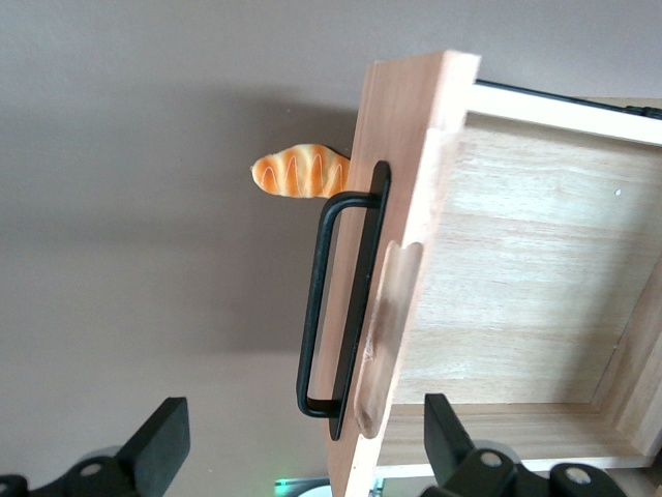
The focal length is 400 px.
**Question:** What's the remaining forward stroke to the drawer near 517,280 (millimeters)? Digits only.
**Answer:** 185

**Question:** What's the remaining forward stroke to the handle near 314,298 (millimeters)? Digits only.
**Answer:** 97

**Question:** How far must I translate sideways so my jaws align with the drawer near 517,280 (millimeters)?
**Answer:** right: 173

